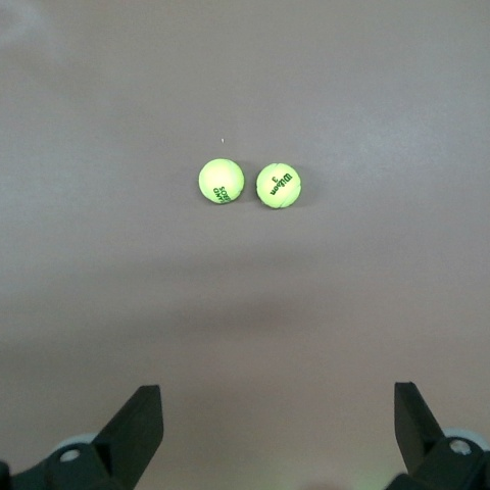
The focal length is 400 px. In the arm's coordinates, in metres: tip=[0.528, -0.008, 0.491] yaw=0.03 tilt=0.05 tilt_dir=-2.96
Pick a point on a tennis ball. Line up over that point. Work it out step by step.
Tennis ball: at (278, 181)
Spot straight below the gripper: (311, 245)
Error right in the image ≈ -0.047 m
Error up in the image ≈ 0.102 m
Image right, in the arm's axes = (cos(yaw), sin(yaw)) = (cos(0.03), sin(0.03)) = (1.000, 0.030)
Image up, in the arm's axes = (-sin(yaw), cos(yaw)) = (-0.030, 1.000)
Move = error right * image right + error up * image up = -0.047 * (1.000, 0.030) + 0.102 * (-0.030, 1.000) = (-0.050, 0.101) m
Goal = tip + move = (0.528, -0.008) + (-0.050, 0.101) = (0.478, 0.093) m
Distance to move = sqrt((-0.050)^2 + 0.101^2) = 0.113 m
Already lined up (within 0.02 m)? 0.113 >= 0.02, so no
